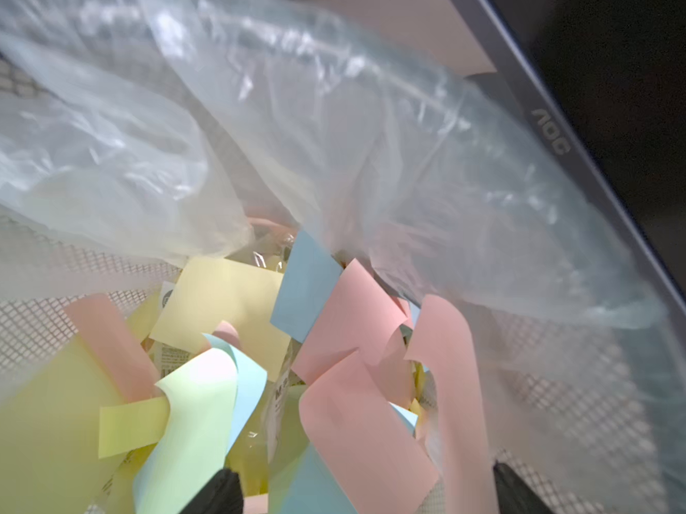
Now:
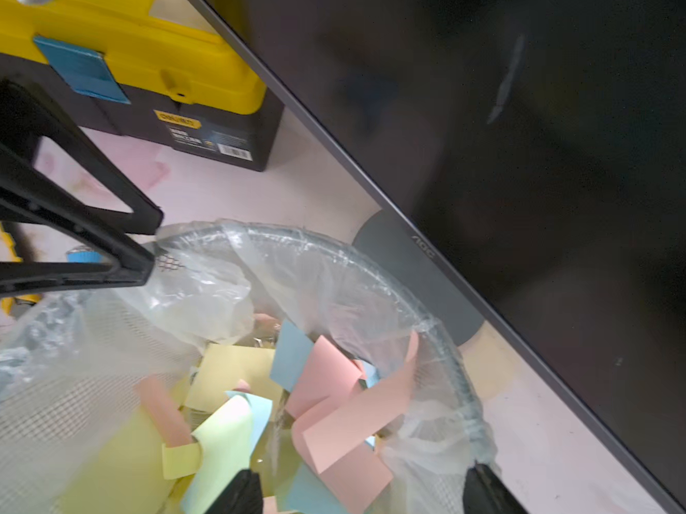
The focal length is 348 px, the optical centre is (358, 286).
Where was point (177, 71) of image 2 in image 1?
out of view
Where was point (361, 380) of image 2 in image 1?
[404, 328]
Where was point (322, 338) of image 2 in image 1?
[355, 264]
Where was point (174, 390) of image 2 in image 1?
[135, 314]
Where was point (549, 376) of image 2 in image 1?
out of view
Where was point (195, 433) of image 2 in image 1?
[161, 384]
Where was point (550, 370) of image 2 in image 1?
out of view
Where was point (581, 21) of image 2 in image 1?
out of view
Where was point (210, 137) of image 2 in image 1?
out of view
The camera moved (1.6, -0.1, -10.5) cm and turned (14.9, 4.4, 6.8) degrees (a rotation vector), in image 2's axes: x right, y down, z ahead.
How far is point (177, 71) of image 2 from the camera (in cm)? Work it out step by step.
Same point in image 1: out of view, so can't triangulate
Depth by eye ~ 34.5 cm
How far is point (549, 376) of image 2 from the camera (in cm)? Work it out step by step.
Same point in image 1: out of view, so can't triangulate
Depth by eye ~ 26.6 cm
